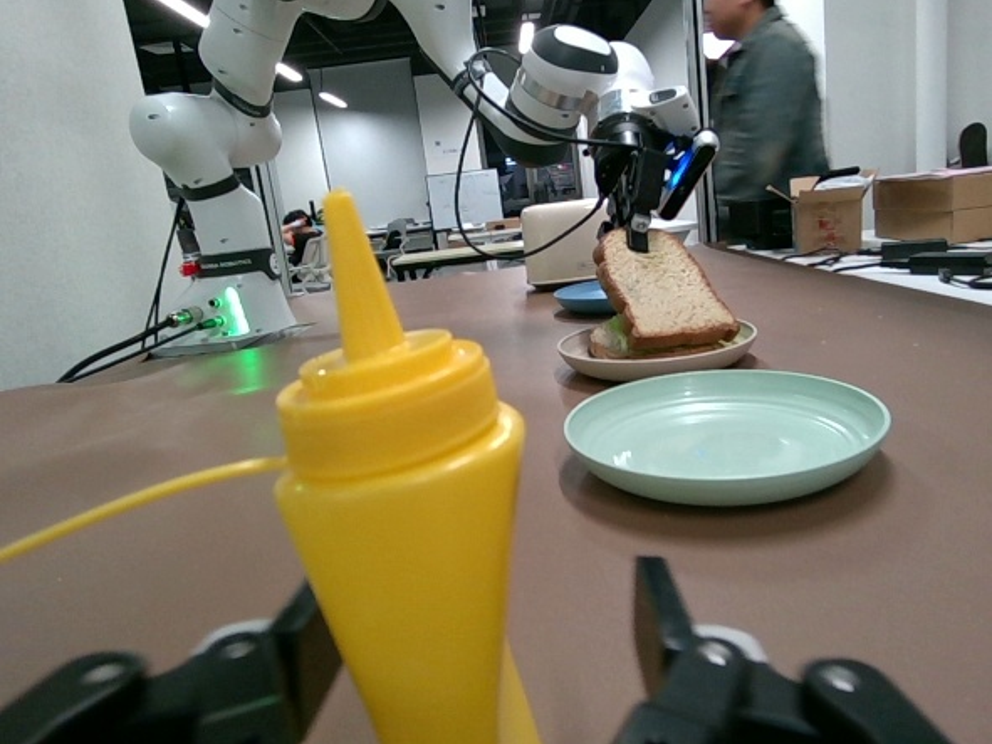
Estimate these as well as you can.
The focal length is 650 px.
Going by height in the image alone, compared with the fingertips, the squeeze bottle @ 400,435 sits higher.
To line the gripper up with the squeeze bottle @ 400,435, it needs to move 12mm left.
